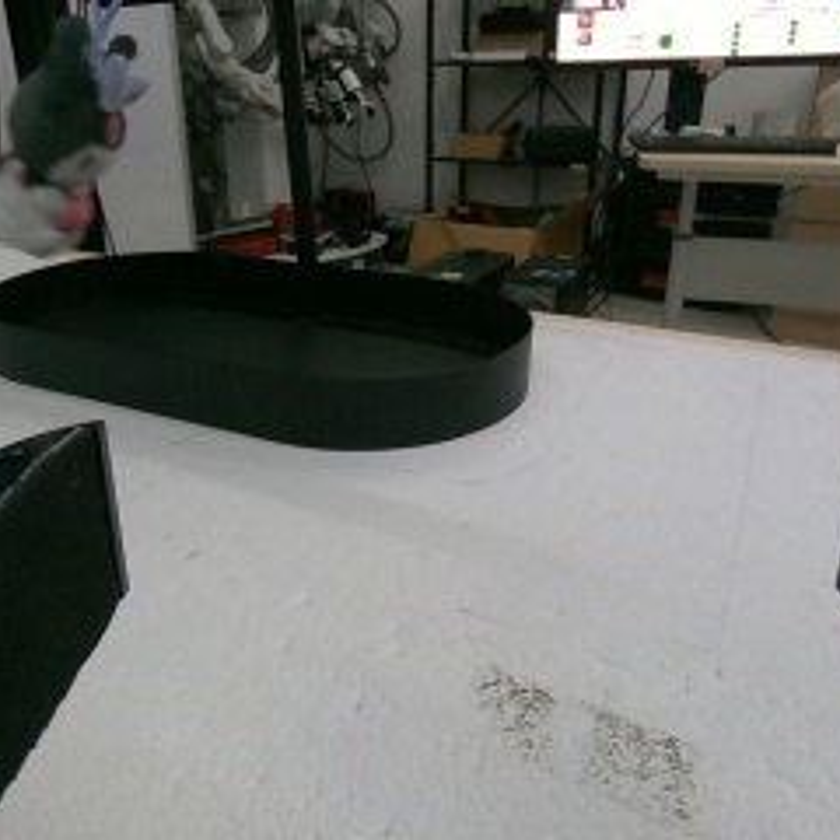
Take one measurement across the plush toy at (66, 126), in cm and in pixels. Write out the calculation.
True size ≈ 5.7 cm
Edge pixels: (11, 104), (118, 147)
Apparent size = √((118 - 11)² + (147 - 104)²) = 115 px
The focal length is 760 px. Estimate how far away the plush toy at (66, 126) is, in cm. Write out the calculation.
Distance from the camera = focal length · true size / apparent size = 760 · 5.7 / 115 = 37.7 cm
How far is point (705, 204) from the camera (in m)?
2.539
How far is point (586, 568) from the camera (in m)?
0.225
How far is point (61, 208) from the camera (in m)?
0.410
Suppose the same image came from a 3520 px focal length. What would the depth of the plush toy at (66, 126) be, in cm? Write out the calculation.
Distance from the camera = focal length · true size / apparent size = 3520 · 5.7 / 115 = 174.5 cm
